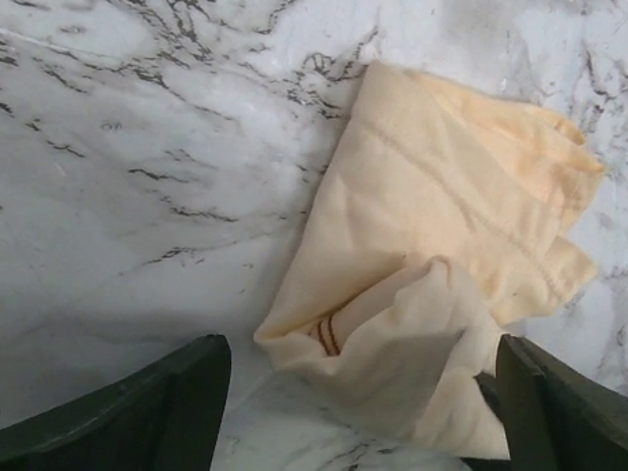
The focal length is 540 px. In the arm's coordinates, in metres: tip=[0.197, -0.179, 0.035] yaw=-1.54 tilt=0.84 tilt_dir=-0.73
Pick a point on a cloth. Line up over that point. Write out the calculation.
Cloth: pixel (455, 187)
Where the gripper would land: (360, 349)
Offset right in the image ≈ 0.041 m
Offset up in the image ≈ 0.040 m
Image right, in the arm's axes = (cos(yaw), sin(yaw)) = (cos(-1.54), sin(-1.54)) = (0.031, -1.000)
Image up, in the arm's axes = (-sin(yaw), cos(yaw)) = (1.000, 0.031)
Move = offset right × image right + offset up × image up = 0.041 × (0.031, -1.000) + 0.040 × (1.000, 0.031) = (0.041, -0.040) m
Goal = tip + move = (0.197, -0.179) + (0.041, -0.040) = (0.238, -0.219) m
Distance to move = √(0.041² + (-0.040)²) = 0.057 m
Lined up before the move (within 0.02 m)? 0.057 ≥ 0.02, so no
